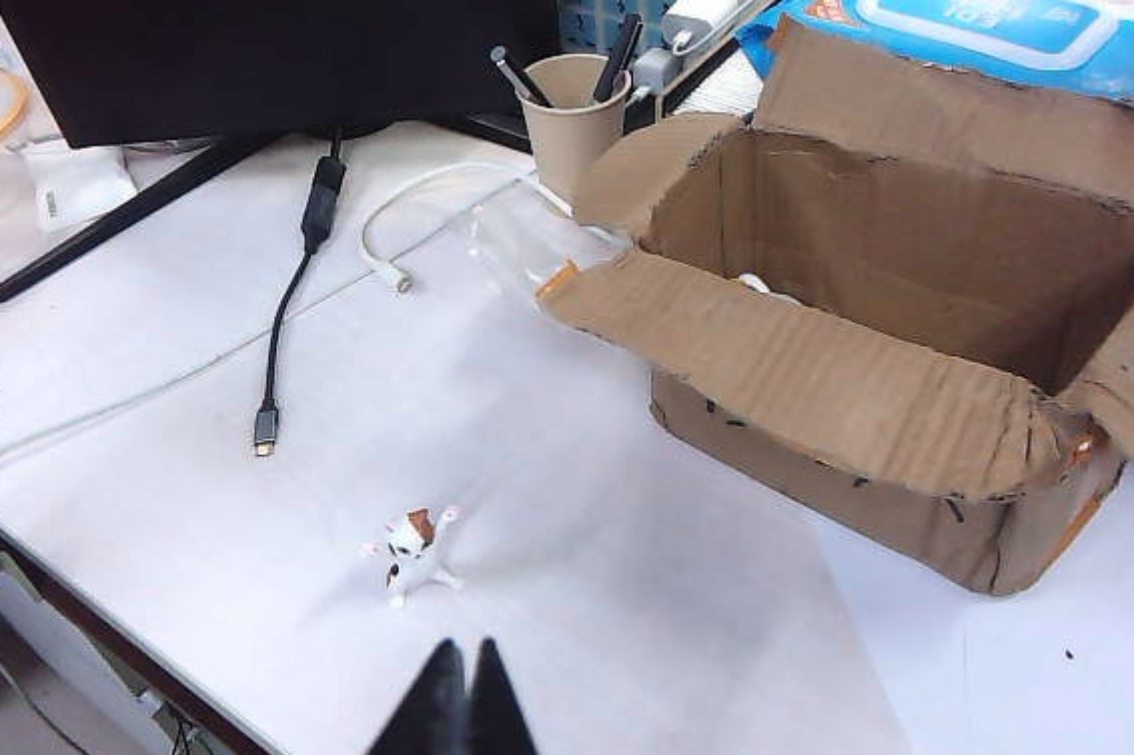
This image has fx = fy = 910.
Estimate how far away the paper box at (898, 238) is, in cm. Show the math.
Actual size ≈ 21.9 cm
Endpoints: (832, 516), (940, 68)
Size in pixels = √((940 - 832)² + (516 - 68)²) = 461 px
Distance from the camera = focal length × actual size / size in pixels = 910 × 21.9 / 461 = 43.2 cm
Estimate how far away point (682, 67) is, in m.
0.638
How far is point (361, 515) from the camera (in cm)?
46.2
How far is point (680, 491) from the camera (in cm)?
46.1
